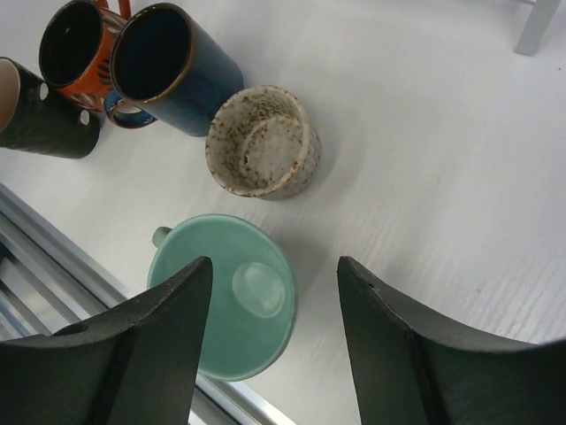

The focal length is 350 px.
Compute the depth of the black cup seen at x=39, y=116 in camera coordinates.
0.267 metres
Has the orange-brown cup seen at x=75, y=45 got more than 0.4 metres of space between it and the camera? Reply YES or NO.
NO
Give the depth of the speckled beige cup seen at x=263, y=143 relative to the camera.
0.251 metres
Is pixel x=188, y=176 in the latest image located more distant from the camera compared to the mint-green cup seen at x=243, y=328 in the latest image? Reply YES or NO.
YES
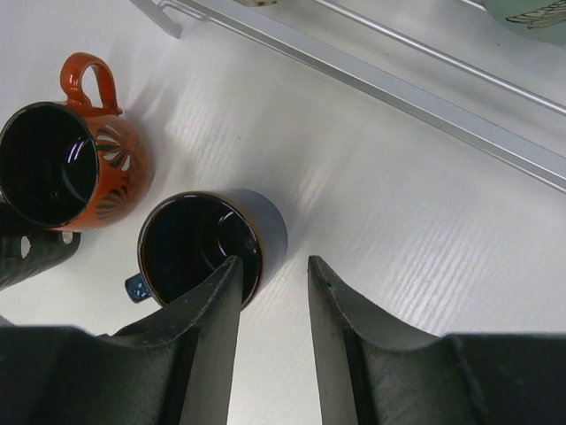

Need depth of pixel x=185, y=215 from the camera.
0.186 metres
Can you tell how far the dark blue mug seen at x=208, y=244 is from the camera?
0.221 metres
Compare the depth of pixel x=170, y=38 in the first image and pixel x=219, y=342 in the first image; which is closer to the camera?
Pixel x=219, y=342 in the first image
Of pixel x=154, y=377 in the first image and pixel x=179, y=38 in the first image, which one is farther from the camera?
Pixel x=179, y=38 in the first image
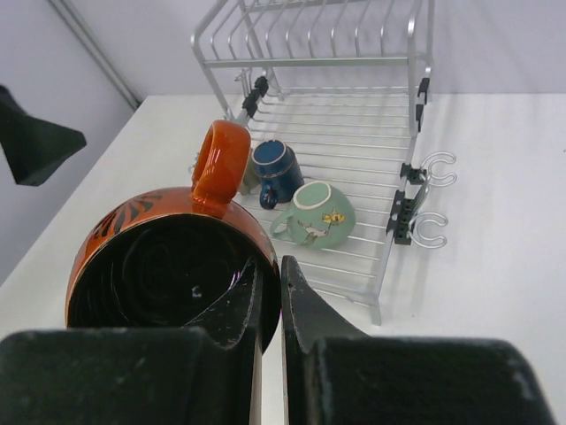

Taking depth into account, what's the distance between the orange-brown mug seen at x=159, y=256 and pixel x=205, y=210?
0.047 metres
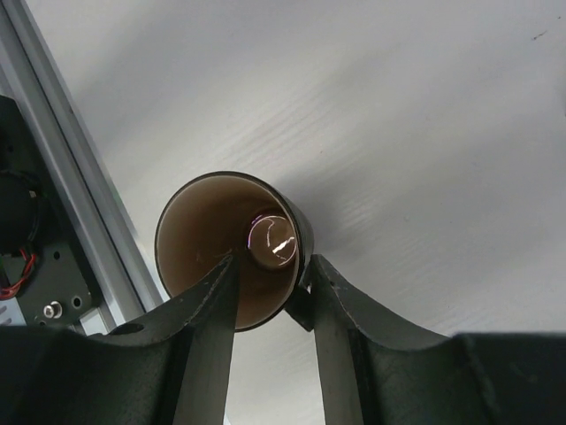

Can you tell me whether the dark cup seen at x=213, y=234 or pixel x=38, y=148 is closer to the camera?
The dark cup seen at x=213, y=234
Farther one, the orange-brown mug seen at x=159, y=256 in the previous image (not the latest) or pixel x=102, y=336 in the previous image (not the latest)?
The orange-brown mug seen at x=159, y=256 in the previous image (not the latest)
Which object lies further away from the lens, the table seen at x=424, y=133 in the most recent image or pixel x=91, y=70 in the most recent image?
Pixel x=91, y=70 in the most recent image
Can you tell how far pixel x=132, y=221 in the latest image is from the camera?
0.256 metres
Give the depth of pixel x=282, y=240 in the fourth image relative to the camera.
0.217 metres
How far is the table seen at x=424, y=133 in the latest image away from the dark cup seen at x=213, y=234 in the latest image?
0.132 metres
